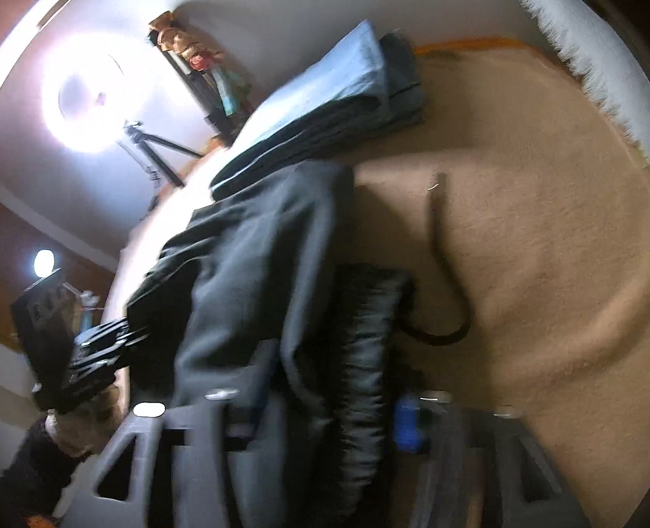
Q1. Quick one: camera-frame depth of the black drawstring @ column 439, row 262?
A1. 12.8 cm, roughly.

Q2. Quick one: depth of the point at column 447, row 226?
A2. 12.8 cm, roughly.

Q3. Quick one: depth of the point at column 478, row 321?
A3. 10.2 cm, roughly.

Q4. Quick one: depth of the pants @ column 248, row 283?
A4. 13.4 cm, roughly.

